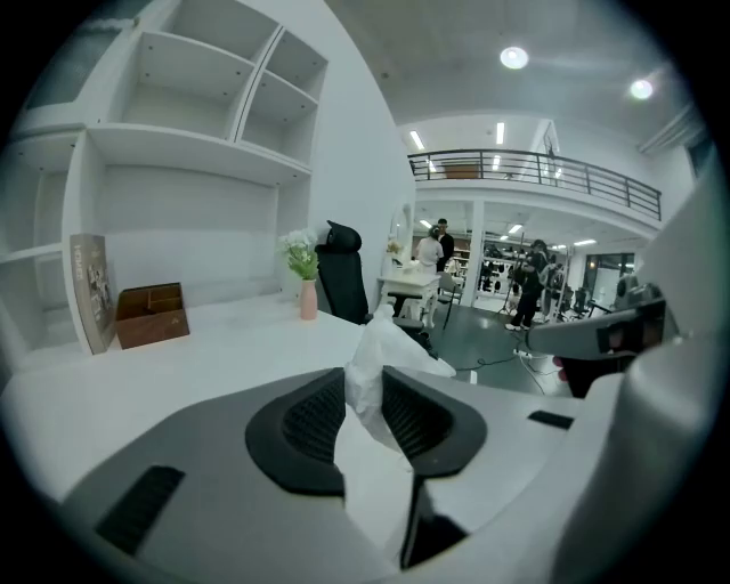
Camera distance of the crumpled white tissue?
About 11.9 centimeters.
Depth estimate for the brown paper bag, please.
No brown paper bag in this image.
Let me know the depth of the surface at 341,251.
About 97.7 centimeters.
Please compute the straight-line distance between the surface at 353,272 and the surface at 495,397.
About 104.2 centimeters.
